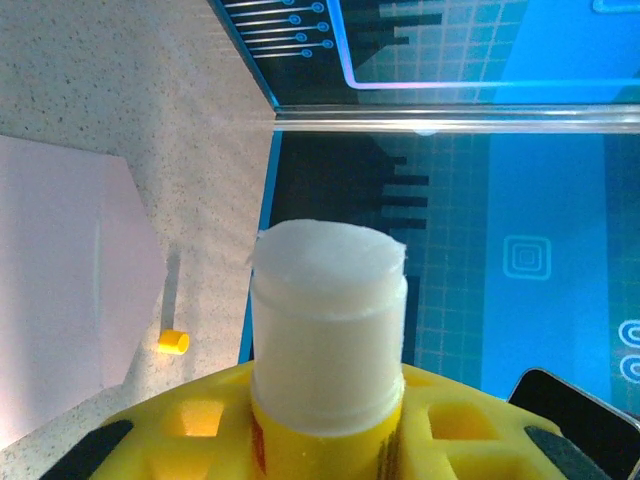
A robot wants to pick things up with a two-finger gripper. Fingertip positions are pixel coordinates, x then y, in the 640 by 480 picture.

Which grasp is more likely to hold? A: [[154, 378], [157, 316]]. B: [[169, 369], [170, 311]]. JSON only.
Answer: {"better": "B", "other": "misses"}

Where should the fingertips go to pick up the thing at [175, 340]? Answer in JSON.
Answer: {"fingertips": [[164, 361], [174, 321]]}

